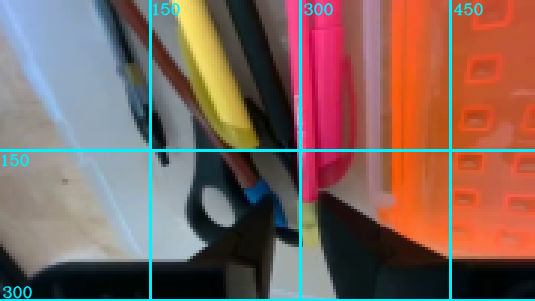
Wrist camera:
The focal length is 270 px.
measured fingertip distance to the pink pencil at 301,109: 41 mm
